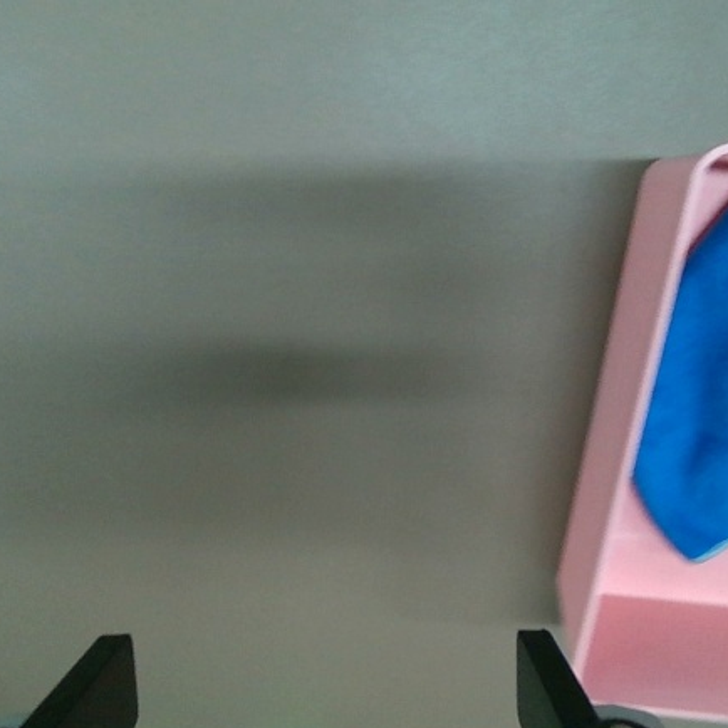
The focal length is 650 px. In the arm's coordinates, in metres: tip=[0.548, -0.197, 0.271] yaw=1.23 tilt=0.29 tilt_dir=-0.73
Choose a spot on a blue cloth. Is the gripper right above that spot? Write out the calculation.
Blue cloth: pixel (727, 462)
Spot straight below the gripper: (397, 338)
Error right in the picture ≈ 0.208 m
Error up in the picture ≈ -0.069 m
Picture right, in the arm's axes = (cos(yaw), sin(yaw)) = (cos(1.23), sin(1.23)) = (0.334, 0.942)
Picture up, in the arm's axes = (-sin(yaw), cos(yaw)) = (-0.942, 0.334)
Move = error right · picture right + error up · picture up = 0.208 · (0.334, 0.942) + (-0.069) · (-0.942, 0.334) = (0.134, 0.173) m
Goal = tip + move = (0.548, -0.197) + (0.134, 0.173) = (0.682, -0.024) m
Length of the move = √(0.134² + 0.173²) = 0.219 m
Lined up (within 0.02 m)? 0.219 ≥ 0.02, so no
